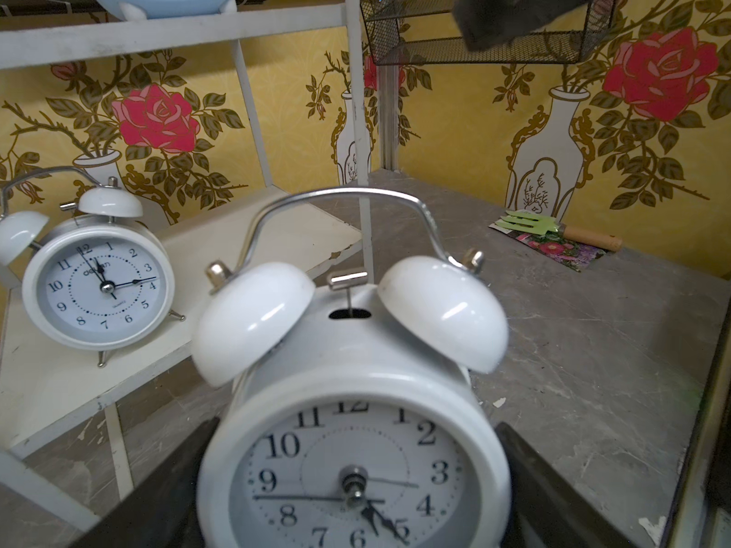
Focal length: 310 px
- the spot at (580,27) z-depth: 50.4 cm
- the spot at (123,76) z-depth: 46.0 cm
- the spot at (154,361) z-depth: 20.3 cm
- the spot at (388,165) z-depth: 92.3 cm
- the spot at (209,223) z-depth: 34.6 cm
- the spot at (609,62) z-depth: 50.9 cm
- the spot at (78,418) camera range: 18.1 cm
